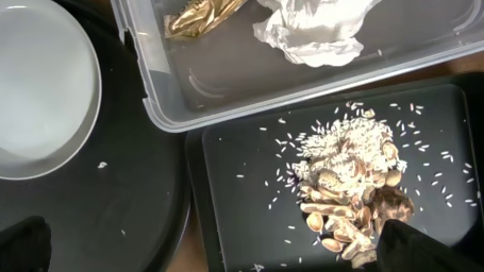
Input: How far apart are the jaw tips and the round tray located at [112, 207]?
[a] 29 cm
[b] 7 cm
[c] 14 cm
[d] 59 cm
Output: [a] 29 cm
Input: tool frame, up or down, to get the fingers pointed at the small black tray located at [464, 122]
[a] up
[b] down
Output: [b] down
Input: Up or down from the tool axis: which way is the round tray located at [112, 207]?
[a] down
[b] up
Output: [a] down
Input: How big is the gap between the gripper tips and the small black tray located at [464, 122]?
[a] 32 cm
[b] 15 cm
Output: [a] 32 cm
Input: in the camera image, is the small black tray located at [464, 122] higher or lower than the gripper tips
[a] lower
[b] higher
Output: [b] higher
